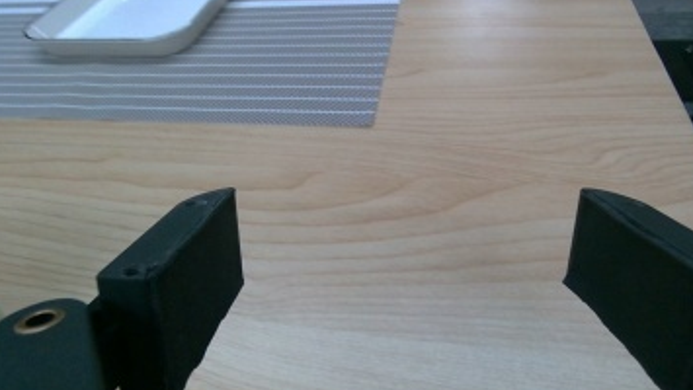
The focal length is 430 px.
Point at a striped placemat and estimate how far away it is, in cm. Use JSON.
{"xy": [284, 65], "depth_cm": 30.3}
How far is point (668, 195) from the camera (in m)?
0.20
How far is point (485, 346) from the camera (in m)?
0.16
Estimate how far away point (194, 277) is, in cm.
7.5
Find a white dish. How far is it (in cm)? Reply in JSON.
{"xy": [139, 12], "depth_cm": 38.1}
